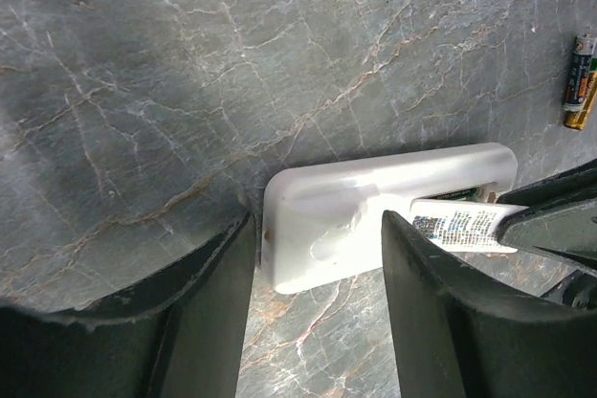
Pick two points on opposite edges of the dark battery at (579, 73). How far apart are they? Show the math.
Actual span: about 4.2 cm
Endpoints: (572, 111), (587, 35)
Apparent span = sqrt((587 - 572)^2 + (111 - 35)^2) = 77 px
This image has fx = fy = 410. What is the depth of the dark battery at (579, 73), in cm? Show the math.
Distance = focal length * actual span / apparent span = 410 * 4.2 / 77 = 22.4 cm
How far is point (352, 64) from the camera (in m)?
0.152
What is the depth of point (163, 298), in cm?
7.6
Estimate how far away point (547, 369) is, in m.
0.046
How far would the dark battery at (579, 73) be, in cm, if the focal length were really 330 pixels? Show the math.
Distance = focal length * actual span / apparent span = 330 * 4.2 / 77 = 18.0 cm
